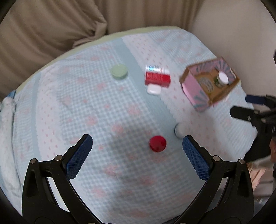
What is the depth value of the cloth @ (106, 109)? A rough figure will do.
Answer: ~37 cm
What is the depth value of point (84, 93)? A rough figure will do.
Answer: ~40 cm
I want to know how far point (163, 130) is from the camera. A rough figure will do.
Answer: ~35 cm
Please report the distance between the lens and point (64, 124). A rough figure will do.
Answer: ~35 cm
